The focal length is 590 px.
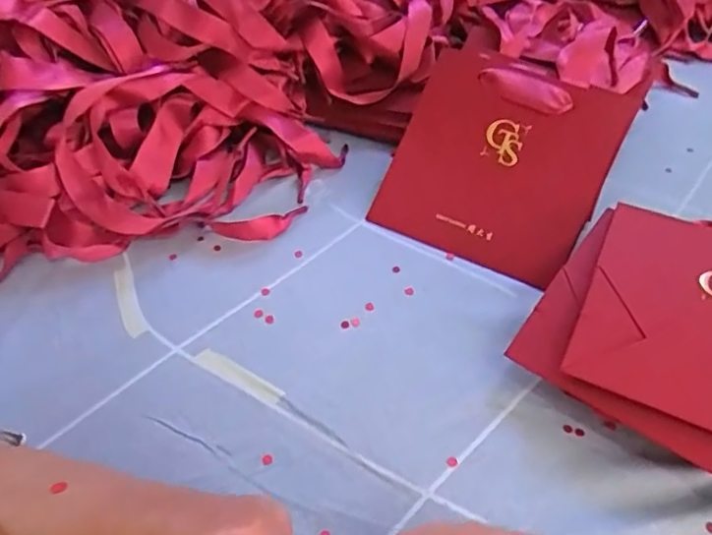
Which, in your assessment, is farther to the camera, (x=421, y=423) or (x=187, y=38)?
(x=187, y=38)

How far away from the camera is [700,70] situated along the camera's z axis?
0.603 meters

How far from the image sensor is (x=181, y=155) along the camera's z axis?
1.451ft

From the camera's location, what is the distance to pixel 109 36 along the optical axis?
419mm

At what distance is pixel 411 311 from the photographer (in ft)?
1.239

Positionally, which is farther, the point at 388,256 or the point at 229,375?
the point at 388,256

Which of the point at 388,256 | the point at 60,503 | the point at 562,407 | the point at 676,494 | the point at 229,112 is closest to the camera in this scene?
the point at 60,503

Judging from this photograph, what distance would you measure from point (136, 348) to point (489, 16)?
1.296ft

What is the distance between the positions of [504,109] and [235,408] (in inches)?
10.69

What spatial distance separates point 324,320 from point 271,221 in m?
0.084

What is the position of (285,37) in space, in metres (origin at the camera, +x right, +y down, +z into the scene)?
(-0.054, -0.176, 0.450)

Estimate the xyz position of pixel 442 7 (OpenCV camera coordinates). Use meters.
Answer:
(0.077, -0.232, 0.525)

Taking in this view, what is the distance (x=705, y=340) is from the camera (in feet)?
1.017

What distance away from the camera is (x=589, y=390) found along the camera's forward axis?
30.5cm

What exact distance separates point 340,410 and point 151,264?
0.165 m

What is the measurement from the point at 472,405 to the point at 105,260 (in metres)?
0.256

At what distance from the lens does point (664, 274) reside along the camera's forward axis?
33.7cm

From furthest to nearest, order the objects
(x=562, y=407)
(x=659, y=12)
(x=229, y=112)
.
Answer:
(x=659, y=12), (x=229, y=112), (x=562, y=407)

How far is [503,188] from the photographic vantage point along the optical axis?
413 mm

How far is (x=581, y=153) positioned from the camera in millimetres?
402

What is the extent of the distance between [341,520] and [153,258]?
0.213 meters

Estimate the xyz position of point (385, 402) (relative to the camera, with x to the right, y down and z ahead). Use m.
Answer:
(0.017, 0.077, 0.334)

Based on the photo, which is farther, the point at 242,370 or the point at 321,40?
the point at 321,40
